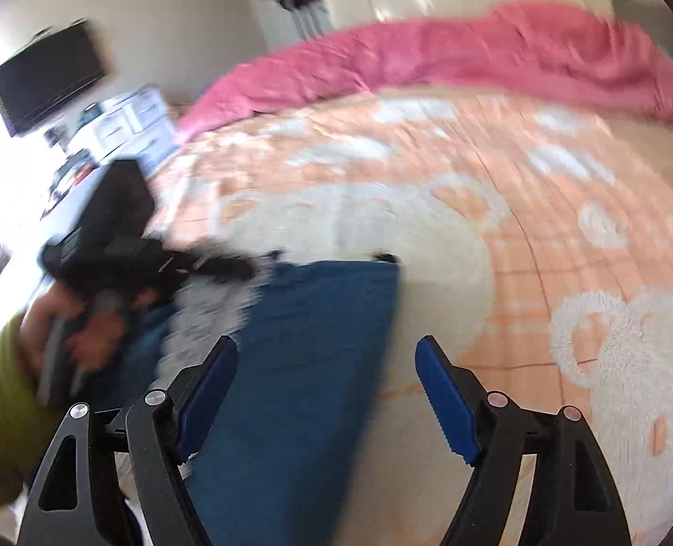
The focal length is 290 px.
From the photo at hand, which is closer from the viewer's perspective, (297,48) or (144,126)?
(297,48)

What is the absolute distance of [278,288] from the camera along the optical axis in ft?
0.71

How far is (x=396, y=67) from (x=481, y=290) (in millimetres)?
676

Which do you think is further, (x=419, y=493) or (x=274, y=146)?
(x=274, y=146)

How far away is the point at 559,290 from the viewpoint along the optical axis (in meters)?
0.17

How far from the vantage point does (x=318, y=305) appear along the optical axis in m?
0.20

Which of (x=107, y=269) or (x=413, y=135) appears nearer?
(x=107, y=269)

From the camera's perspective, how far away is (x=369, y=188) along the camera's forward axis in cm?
32.8

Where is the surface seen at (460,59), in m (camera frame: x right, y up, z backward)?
(0.311, 0.521, -0.514)

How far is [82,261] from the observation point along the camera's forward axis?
0.13 meters

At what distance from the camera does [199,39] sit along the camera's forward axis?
1.70 metres

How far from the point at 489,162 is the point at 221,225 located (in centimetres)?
35.7

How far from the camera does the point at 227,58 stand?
207.2 centimetres

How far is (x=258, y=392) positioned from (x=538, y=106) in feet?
1.97

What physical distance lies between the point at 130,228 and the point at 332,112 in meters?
0.49

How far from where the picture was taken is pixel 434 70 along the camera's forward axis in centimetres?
56.1

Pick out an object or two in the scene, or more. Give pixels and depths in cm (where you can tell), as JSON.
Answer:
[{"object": "peach bear blanket", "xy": [534, 252], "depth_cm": 20.5}, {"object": "blue denim pants", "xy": [306, 345], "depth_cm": 18.6}, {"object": "crumpled pink duvet", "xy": [464, 60], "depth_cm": 51.1}, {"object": "TV", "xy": [48, 83]}]

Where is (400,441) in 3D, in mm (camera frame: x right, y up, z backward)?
(38, -98, -145)
